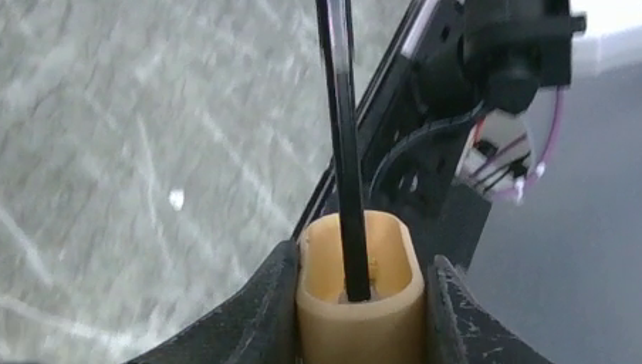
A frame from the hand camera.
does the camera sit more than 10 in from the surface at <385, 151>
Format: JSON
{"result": true}

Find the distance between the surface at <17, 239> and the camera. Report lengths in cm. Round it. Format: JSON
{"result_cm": 34}

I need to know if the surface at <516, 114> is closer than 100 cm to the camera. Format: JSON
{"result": true}

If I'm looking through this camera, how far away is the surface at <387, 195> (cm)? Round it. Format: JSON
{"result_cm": 44}

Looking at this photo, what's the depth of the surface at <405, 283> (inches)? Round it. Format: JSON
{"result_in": 5}

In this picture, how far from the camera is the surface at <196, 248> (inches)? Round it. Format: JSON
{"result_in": 15}

